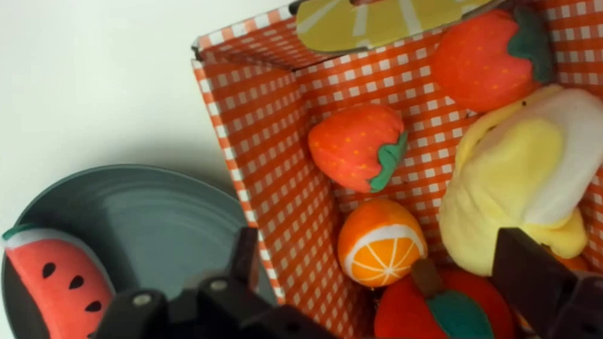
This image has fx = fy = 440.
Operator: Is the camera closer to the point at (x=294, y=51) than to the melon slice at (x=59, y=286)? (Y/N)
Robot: Y
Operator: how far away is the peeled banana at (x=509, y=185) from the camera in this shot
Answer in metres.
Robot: About 0.199 m
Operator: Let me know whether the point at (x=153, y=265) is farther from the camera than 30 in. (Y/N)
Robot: N
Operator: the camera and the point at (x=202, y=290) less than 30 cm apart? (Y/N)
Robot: Y
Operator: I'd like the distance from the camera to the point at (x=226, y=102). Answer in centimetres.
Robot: About 20.0 cm
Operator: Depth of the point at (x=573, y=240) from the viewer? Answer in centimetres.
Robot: About 22.3 cm
